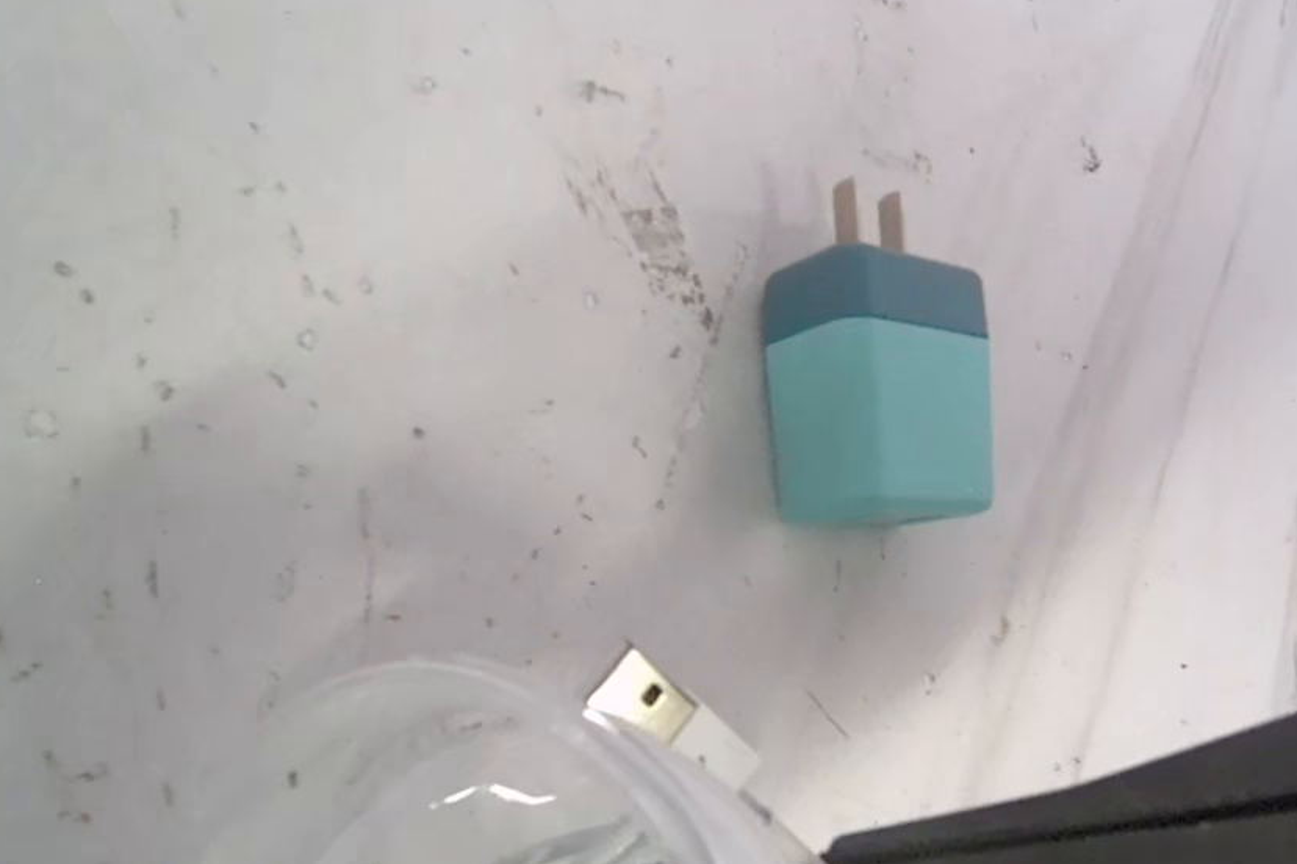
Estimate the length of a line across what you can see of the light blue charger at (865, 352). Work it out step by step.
Physical size ≈ 4.5 cm
Edges: (763, 360), (991, 344)
Apparent size = √((991 - 763)² + (360 - 344)²) = 229 px
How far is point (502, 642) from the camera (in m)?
0.167
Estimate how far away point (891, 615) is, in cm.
22.4
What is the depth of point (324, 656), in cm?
14.9
